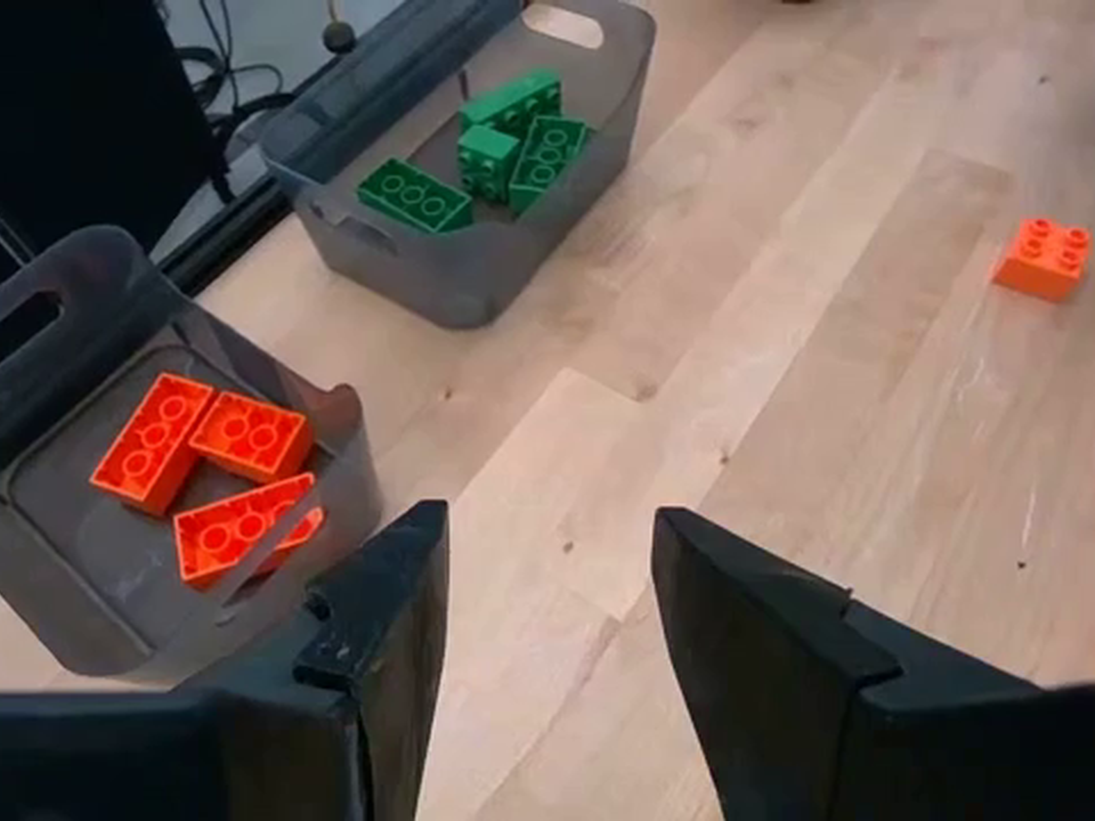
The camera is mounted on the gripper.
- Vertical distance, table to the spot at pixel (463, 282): 38 mm
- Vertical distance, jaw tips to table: 210 mm
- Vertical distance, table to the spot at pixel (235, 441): 26 mm
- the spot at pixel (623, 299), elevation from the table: 0 mm
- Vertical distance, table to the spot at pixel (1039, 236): 18 mm
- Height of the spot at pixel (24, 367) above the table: 41 mm
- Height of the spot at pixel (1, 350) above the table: 47 mm
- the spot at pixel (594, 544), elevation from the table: 0 mm
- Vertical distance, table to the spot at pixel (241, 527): 26 mm
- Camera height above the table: 315 mm
